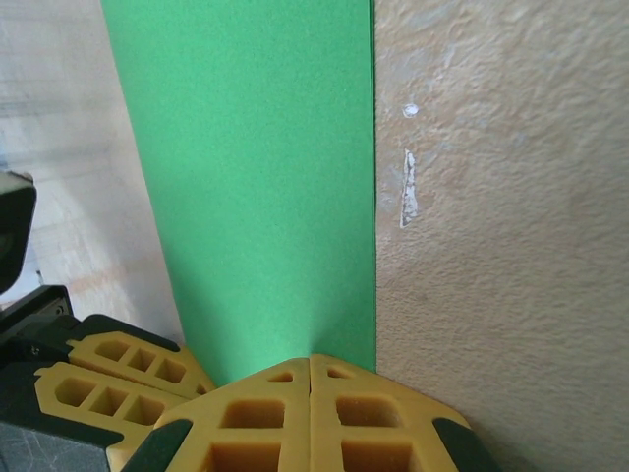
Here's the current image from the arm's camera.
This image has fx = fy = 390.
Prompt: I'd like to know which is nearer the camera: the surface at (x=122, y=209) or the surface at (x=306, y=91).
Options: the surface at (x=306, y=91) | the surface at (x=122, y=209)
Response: the surface at (x=306, y=91)

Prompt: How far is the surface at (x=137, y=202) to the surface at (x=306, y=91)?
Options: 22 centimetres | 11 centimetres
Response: 11 centimetres

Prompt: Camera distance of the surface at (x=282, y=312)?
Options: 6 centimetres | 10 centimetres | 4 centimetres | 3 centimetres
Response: 10 centimetres

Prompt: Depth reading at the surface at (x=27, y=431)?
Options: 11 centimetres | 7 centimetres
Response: 11 centimetres

